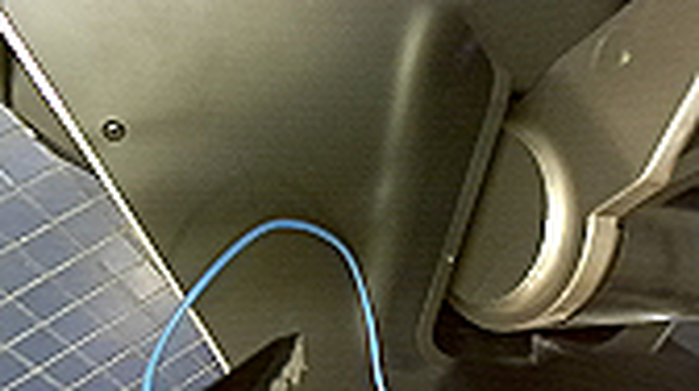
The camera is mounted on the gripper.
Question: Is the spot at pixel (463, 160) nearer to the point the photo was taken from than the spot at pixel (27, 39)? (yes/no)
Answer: no

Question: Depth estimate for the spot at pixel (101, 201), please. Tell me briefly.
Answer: Depth: 45.7 centimetres.

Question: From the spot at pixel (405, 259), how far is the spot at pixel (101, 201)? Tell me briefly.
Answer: Best guess: 41.1 centimetres.

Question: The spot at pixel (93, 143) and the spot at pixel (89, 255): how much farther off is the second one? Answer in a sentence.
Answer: The spot at pixel (89, 255) sits 30.8 centimetres further back.

